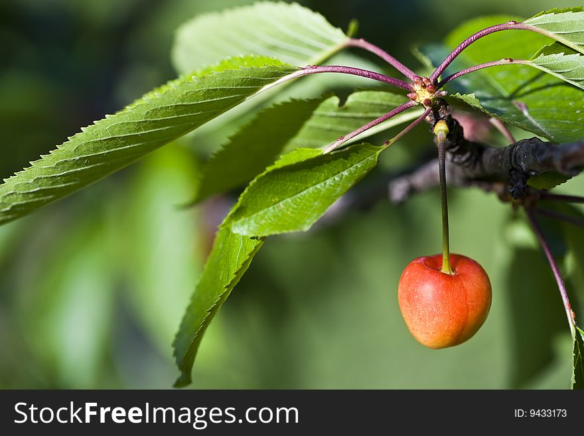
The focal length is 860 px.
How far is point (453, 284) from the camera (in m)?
0.181
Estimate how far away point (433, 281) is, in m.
0.181
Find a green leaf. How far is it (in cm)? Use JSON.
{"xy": [218, 282], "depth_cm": 18.6}
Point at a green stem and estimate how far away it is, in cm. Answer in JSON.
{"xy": [443, 196], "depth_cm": 17.6}
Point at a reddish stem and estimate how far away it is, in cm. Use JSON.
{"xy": [554, 270], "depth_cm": 20.0}
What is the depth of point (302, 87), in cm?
26.4
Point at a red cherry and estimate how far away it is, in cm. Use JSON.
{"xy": [444, 300], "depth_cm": 18.0}
